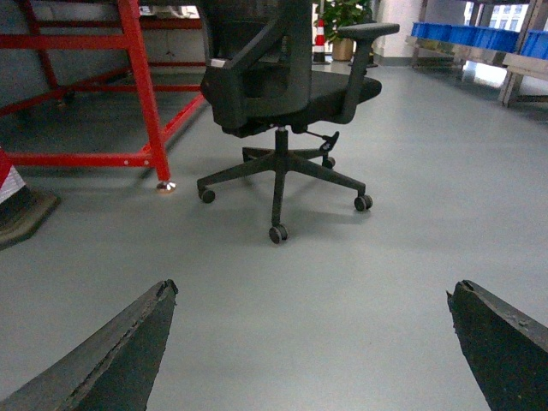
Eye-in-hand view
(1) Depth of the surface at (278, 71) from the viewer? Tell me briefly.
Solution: The distance between the lens and the surface at (278, 71) is 98 cm.
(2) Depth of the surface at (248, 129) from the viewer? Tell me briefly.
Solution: The distance between the lens and the surface at (248, 129) is 109 cm.
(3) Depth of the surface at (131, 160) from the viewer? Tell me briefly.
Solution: The distance between the lens and the surface at (131, 160) is 134 cm.
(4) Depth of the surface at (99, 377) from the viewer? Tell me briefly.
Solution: The distance between the lens and the surface at (99, 377) is 7 cm.
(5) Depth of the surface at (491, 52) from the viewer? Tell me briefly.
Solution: The distance between the lens and the surface at (491, 52) is 250 cm.
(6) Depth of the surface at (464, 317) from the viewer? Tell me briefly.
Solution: The distance between the lens and the surface at (464, 317) is 9 cm.
